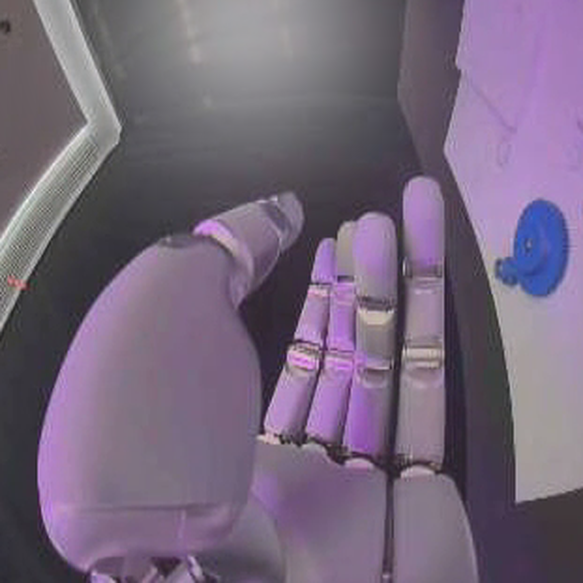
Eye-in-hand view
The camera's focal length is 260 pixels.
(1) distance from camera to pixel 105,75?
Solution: About 38.6 inches from the camera.
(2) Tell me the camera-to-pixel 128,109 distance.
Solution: Looks like 43.3 inches.
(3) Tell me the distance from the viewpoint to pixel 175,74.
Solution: Roughly 34.8 inches from the viewpoint.
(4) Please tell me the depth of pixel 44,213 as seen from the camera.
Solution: It's 30.7 inches away.
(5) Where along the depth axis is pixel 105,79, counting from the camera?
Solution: Roughly 39.3 inches.
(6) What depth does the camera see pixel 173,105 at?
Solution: The camera is 39.5 inches from pixel 173,105.
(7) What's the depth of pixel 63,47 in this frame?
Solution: I'd say 31.8 inches.
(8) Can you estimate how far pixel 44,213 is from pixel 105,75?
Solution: 28.9 inches or so.
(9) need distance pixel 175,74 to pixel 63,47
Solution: Roughly 34.6 inches.
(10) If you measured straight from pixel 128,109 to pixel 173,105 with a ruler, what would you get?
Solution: It's about 15.1 inches.
